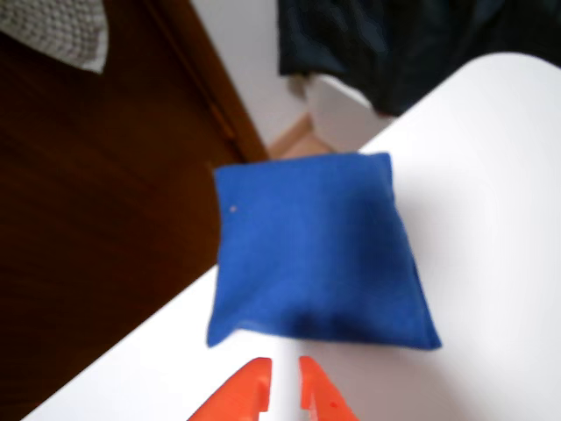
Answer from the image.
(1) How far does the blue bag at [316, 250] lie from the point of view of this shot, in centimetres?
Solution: Somewhere near 14.4 cm.
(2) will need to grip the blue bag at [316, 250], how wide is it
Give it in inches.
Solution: About 3.6 in, judging by the image.
